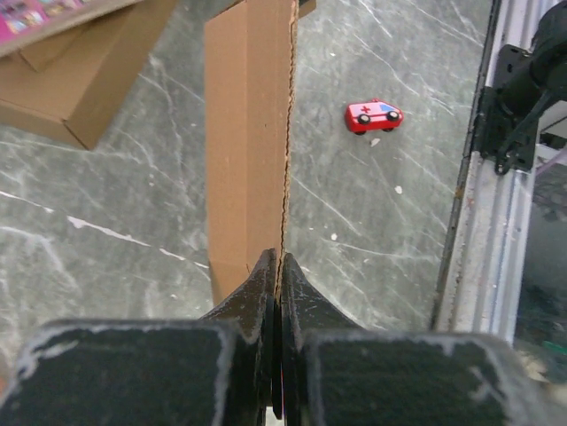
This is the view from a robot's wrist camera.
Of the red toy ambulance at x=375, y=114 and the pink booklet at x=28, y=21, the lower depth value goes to the pink booklet.
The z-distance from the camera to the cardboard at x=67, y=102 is 369 mm.
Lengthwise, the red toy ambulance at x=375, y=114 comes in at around 71 mm.
